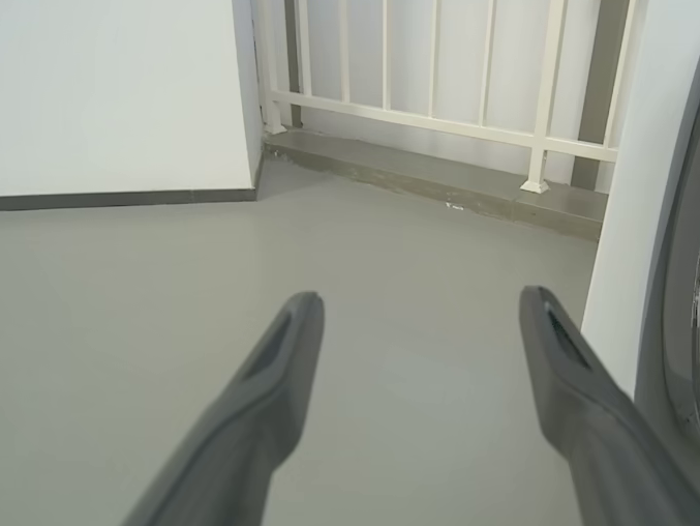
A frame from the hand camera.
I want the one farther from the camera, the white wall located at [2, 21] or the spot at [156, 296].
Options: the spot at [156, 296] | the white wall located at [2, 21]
the white wall located at [2, 21]
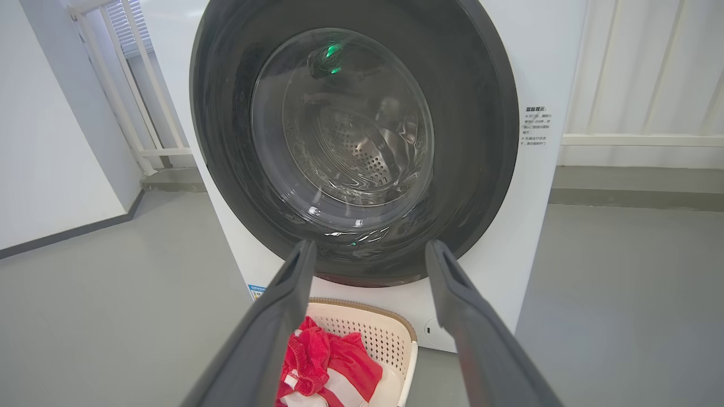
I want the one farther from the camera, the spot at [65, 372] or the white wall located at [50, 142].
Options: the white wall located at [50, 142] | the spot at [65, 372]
the white wall located at [50, 142]
